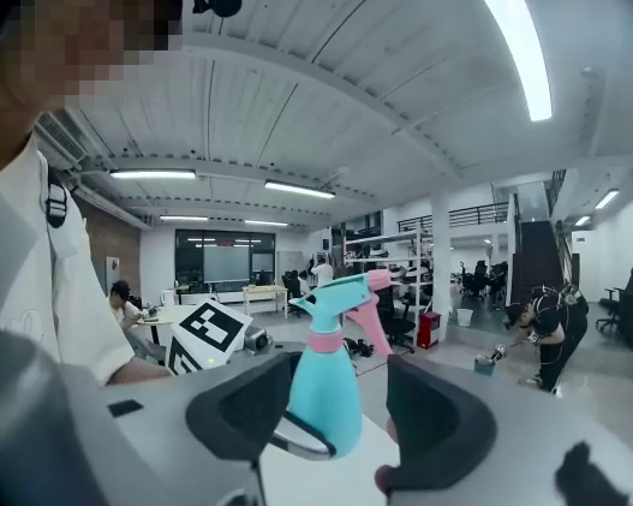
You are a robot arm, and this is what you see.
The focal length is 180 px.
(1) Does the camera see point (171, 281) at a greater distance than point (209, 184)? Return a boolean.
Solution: True
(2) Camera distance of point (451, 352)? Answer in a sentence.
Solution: It's roughly 7 feet from the lens.
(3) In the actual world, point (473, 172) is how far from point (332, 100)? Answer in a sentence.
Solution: I'd say 8 feet.
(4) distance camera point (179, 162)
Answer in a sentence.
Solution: Its depth is about 8 feet.
